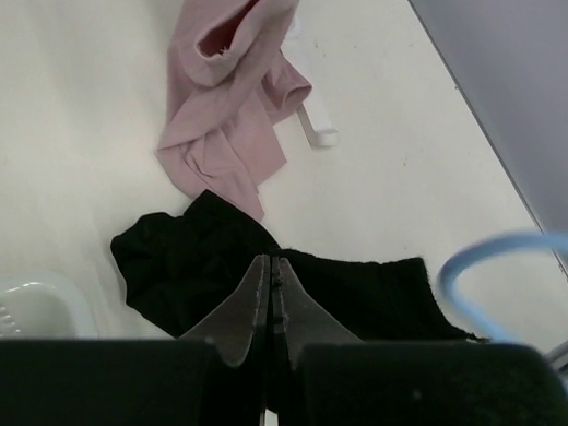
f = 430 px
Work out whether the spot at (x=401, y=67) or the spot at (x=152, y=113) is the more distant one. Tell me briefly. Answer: The spot at (x=401, y=67), it's more distant.
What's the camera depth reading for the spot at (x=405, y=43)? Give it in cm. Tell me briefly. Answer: 68.1 cm from the camera.
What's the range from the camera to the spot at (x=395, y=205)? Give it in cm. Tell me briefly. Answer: The camera is 54.5 cm from the spot at (x=395, y=205).
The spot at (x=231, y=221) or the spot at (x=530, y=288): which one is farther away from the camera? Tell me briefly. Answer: Probably the spot at (x=530, y=288).
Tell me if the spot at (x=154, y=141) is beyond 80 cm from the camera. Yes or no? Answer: No.
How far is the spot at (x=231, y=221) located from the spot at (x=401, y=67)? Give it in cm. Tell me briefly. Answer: I get 39.8 cm.
